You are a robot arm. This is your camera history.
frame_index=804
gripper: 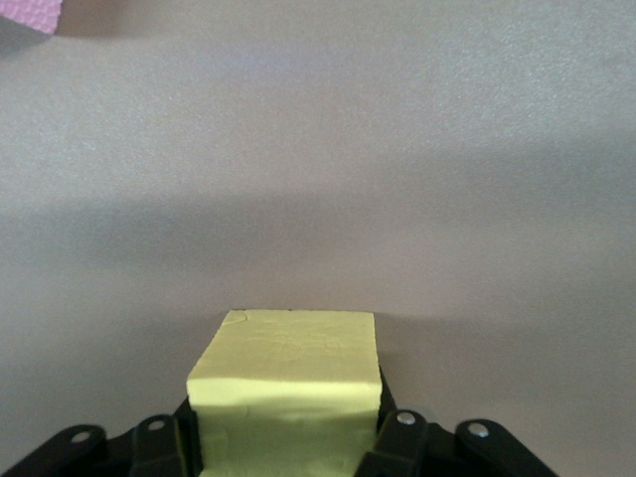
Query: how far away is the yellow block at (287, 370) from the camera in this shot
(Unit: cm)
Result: approximately 11.8 cm
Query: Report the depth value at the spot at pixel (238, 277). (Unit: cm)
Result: approximately 17.0 cm
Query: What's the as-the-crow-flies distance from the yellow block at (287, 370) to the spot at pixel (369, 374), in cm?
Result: approximately 2.5 cm
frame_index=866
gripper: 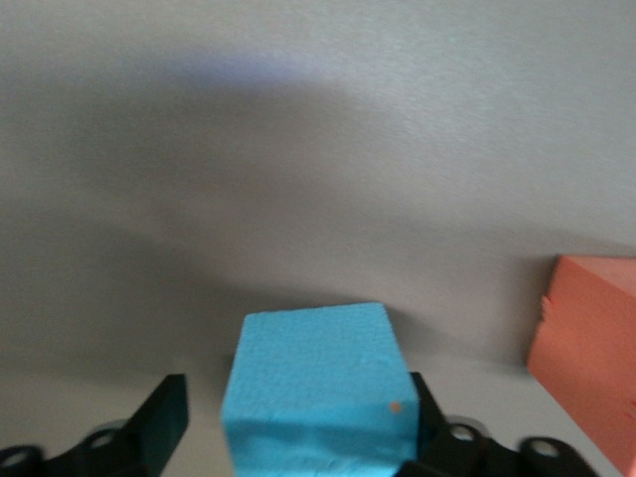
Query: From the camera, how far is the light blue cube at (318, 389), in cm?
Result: approximately 11.9 cm
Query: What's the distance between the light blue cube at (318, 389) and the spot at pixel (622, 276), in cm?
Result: approximately 11.9 cm
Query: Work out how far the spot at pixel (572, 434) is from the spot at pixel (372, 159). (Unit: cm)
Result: approximately 17.9 cm
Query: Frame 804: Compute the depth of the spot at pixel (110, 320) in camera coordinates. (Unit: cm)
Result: approximately 18.1 cm
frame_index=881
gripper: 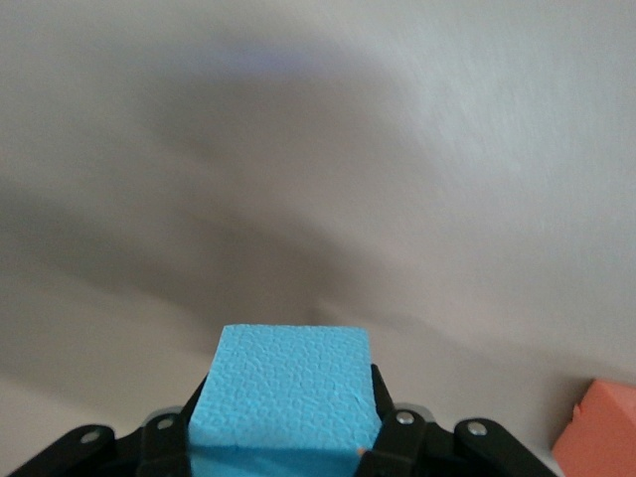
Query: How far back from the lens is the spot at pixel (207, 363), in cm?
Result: approximately 22.5 cm
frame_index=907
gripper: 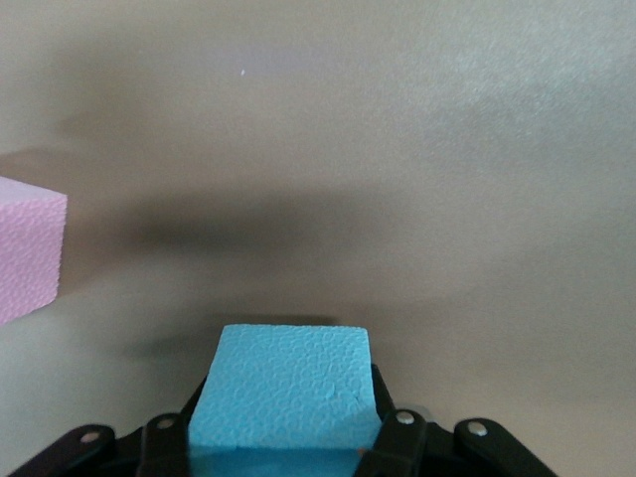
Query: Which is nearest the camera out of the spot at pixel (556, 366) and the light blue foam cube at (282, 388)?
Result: the light blue foam cube at (282, 388)
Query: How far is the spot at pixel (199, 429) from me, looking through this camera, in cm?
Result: approximately 11.1 cm
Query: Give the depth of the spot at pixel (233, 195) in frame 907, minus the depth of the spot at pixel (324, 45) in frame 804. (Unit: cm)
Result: 3.4 cm
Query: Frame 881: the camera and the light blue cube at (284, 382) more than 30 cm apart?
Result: no
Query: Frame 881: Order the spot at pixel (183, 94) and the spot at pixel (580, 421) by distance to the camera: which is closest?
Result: the spot at pixel (183, 94)
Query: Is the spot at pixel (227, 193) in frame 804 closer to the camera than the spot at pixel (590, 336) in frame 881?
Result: yes
